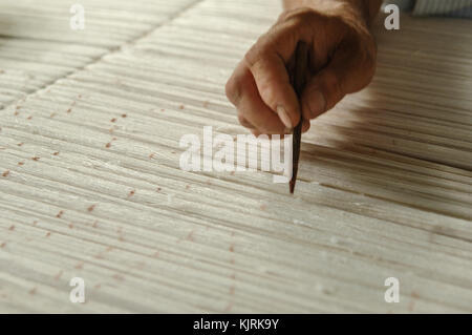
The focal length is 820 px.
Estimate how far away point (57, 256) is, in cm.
44.1
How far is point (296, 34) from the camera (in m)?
0.517
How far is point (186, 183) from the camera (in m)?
0.495
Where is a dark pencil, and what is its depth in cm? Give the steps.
Position in the image: (298, 89)
Endpoints: (293, 192), (301, 42)
Size in pixels = √((301 − 293)² + (192 − 42)²) = 150 px
Real size ≈ 9.3 cm
Distance = focal length × real size ÷ size in pixels = 820 × 9.3 ÷ 150 = 50.8 cm
